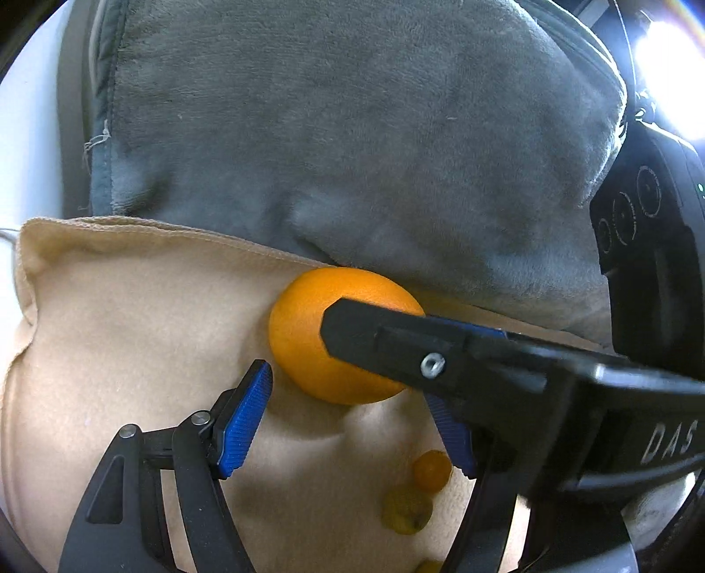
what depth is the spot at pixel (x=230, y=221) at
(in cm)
12.5 cm
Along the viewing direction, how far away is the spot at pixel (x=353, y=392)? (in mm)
100 mm
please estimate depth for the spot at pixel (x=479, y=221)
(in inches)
4.6 in
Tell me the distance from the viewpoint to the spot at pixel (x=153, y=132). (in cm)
8.2 cm
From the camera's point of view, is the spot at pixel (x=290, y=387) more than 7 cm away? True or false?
True
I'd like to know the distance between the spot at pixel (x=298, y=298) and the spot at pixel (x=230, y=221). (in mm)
60 mm
